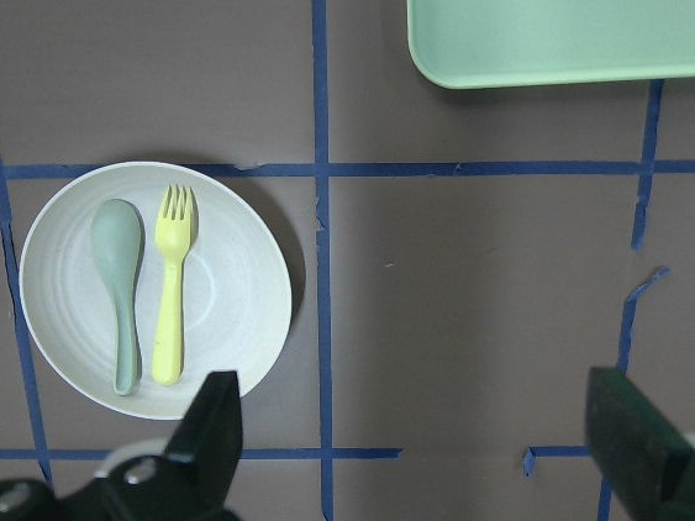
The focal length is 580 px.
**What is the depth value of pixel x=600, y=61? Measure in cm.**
39cm

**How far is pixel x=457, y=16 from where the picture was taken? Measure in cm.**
39cm

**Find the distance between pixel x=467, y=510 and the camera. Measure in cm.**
50cm

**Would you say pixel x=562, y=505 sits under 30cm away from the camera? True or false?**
False

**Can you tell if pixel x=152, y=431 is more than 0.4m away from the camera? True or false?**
True

